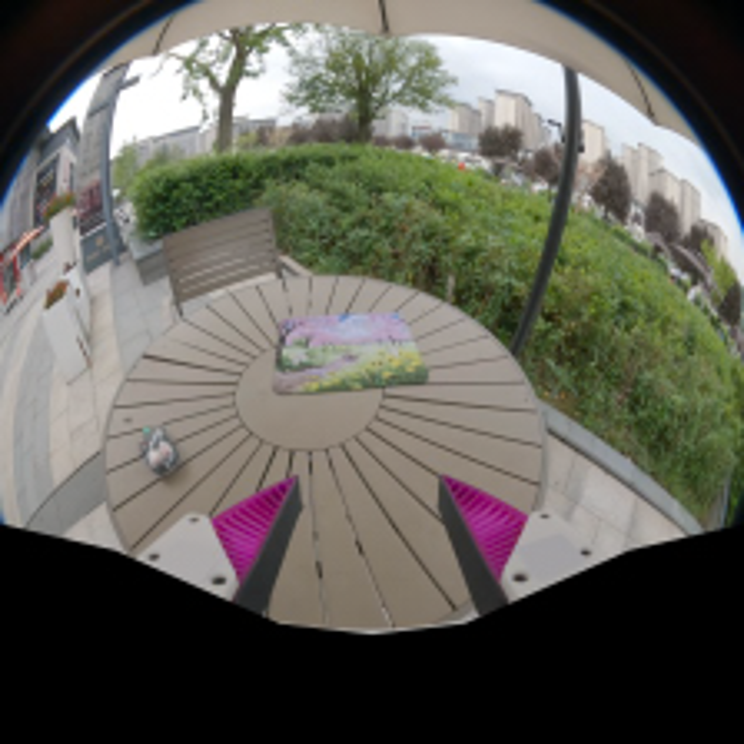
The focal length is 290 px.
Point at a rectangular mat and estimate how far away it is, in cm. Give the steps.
Pixel: (350, 350)
Edge pixels: (277, 352), (416, 352)
Size in the image = 416 - 277 = 139 px
True size ≈ 26.5 cm
Depth = focal length * true size / size in the image = 290 * 26.5 / 139 = 55.3 cm
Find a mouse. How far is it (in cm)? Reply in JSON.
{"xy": [157, 446], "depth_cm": 34.0}
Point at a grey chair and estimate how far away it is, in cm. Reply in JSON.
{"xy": [220, 247], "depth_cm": 99.9}
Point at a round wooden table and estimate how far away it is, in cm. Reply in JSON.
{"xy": [416, 416], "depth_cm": 44.6}
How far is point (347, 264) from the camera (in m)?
2.375
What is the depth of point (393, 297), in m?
0.708
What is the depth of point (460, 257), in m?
1.755
